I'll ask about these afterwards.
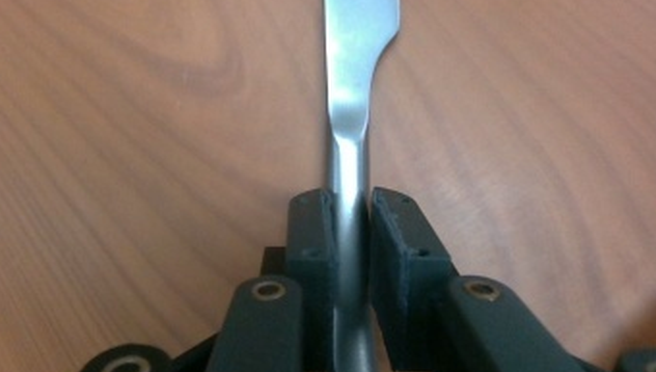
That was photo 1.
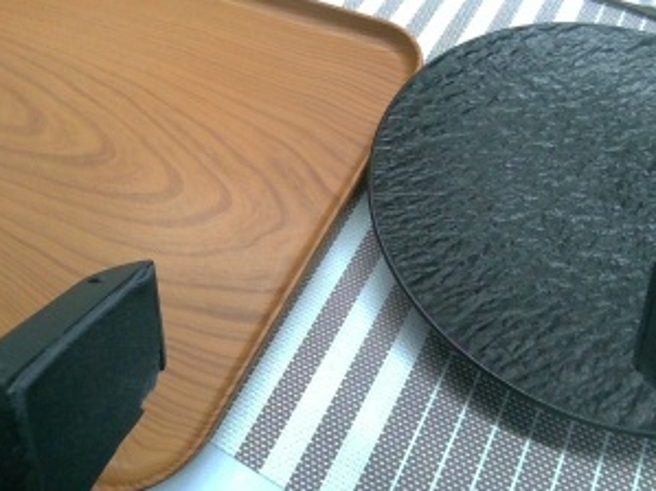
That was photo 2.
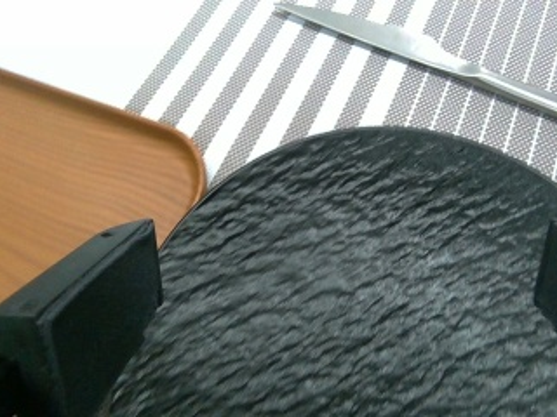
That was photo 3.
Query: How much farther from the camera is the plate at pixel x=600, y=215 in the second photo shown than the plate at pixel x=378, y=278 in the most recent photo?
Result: 5.1 centimetres
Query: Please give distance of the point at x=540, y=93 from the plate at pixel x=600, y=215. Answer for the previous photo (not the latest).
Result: 7.3 centimetres
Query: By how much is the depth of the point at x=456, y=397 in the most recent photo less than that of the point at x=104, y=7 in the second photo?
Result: 17.6 centimetres
